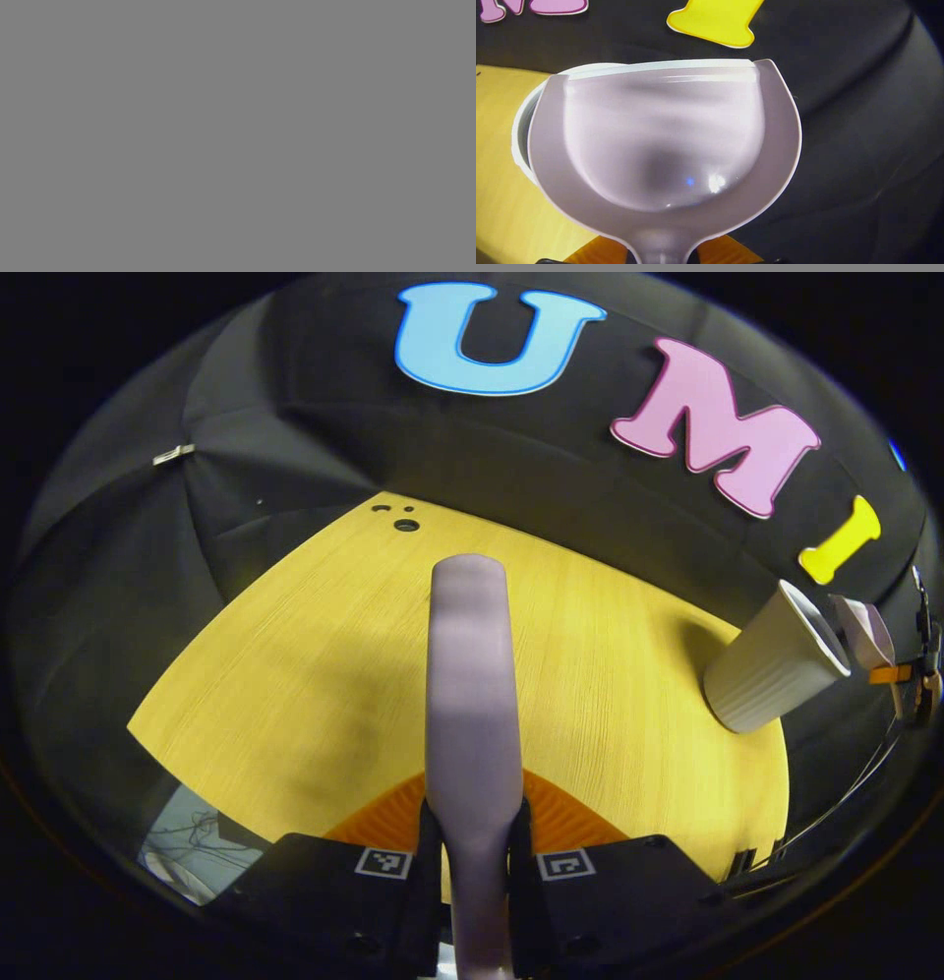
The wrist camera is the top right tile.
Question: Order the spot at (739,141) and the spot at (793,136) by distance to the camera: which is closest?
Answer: the spot at (793,136)

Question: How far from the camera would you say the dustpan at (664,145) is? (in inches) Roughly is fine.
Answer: 6 in

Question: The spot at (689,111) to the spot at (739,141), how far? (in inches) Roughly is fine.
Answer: 2 in

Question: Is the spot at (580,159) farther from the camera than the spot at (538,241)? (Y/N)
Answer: N

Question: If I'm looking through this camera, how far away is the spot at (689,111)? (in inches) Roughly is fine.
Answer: 6 in

